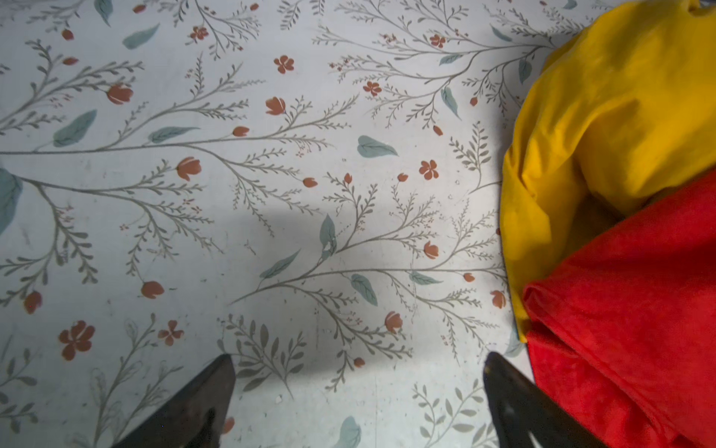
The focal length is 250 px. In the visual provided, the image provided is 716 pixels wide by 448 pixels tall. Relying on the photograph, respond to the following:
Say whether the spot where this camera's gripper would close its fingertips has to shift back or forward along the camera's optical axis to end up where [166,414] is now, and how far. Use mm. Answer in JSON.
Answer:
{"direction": "back", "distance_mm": 27}

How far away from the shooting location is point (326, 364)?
147 mm

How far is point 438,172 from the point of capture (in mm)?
197

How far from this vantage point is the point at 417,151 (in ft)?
0.656

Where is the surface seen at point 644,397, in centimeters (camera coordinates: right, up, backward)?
(13.9, -7.9, -12.2)

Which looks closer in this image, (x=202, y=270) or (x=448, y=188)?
(x=202, y=270)

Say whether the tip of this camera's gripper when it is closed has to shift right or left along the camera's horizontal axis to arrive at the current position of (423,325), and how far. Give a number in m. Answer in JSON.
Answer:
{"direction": "right", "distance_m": 0.043}

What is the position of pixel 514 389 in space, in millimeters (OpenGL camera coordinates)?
(46, -46, -75)

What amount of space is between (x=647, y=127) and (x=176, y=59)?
307mm

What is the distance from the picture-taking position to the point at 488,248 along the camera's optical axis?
7.27 inches

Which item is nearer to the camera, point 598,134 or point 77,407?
point 77,407

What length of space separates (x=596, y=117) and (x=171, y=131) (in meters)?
0.274

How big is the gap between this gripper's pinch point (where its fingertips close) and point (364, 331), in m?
0.063

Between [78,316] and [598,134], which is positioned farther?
[598,134]

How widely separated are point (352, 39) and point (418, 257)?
18.8cm

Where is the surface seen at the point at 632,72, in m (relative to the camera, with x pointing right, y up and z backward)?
(0.151, 0.078, -0.138)

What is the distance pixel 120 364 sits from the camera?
0.435 feet

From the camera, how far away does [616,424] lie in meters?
0.146

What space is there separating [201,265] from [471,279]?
0.176 m

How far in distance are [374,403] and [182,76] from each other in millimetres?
247

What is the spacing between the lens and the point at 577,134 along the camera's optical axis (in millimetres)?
162

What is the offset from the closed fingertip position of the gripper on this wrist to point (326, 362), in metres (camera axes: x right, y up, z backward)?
(-0.018, -0.025, -0.053)

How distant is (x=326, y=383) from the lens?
0.145 m

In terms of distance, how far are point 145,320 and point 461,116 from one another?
0.261 meters

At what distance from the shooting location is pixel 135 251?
0.149m
